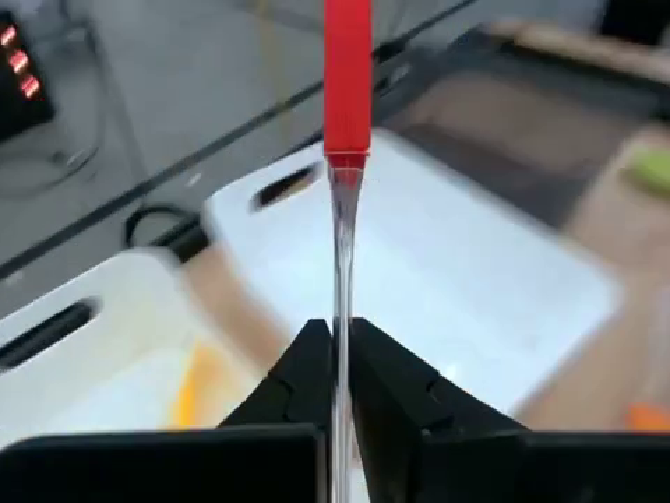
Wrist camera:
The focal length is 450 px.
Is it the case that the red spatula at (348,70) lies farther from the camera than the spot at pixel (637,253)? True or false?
false
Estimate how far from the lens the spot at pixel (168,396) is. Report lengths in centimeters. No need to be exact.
roughly 26 centimeters
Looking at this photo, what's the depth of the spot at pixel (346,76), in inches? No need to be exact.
roughly 3 inches
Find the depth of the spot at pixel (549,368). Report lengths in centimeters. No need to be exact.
roughly 20 centimeters
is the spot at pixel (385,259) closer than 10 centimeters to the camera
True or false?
false
